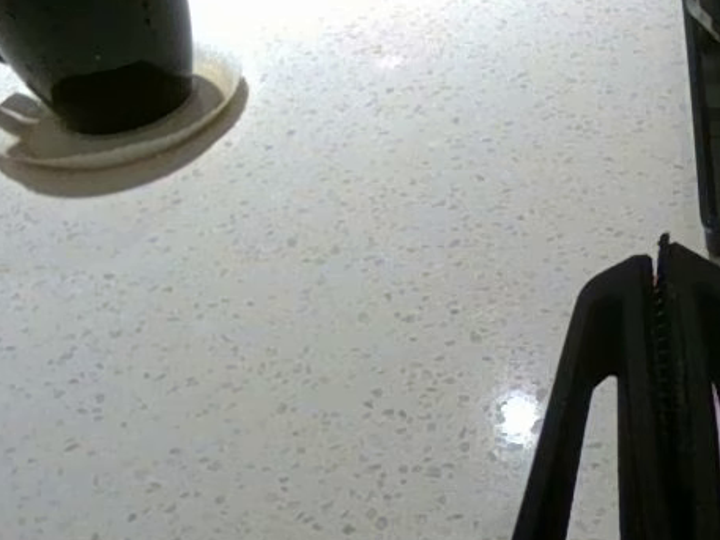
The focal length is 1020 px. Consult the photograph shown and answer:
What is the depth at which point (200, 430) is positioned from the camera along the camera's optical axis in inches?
12.58

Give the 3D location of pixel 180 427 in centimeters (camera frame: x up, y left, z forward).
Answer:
(-4.8, 5.2, 32.2)

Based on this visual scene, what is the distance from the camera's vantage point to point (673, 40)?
0.44 meters

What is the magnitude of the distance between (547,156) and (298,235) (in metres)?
0.10

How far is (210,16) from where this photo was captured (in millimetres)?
521

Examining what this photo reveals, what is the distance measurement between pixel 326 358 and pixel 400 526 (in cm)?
7.0

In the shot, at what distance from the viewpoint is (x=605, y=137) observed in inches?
15.49

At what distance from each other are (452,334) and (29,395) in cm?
13.2

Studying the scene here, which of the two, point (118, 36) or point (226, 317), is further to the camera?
point (118, 36)

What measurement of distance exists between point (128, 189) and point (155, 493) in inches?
5.88

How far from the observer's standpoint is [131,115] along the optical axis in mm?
457

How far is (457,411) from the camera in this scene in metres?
0.30

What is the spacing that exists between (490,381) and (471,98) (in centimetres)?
15.8

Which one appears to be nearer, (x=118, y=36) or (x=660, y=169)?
(x=660, y=169)

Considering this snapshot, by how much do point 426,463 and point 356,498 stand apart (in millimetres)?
22

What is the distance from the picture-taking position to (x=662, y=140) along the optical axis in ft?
1.27

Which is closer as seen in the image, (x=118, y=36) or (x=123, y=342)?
(x=123, y=342)

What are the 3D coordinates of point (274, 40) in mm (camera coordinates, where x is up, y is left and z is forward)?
(104, 35, 491)

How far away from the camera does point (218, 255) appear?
1.242 ft

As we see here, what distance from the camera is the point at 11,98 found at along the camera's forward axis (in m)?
0.49

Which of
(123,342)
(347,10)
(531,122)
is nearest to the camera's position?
(123,342)

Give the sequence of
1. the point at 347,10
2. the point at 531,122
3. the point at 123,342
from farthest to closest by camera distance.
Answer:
the point at 347,10 → the point at 531,122 → the point at 123,342

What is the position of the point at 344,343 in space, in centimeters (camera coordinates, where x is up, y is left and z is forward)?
(-2.4, 0.4, 33.5)
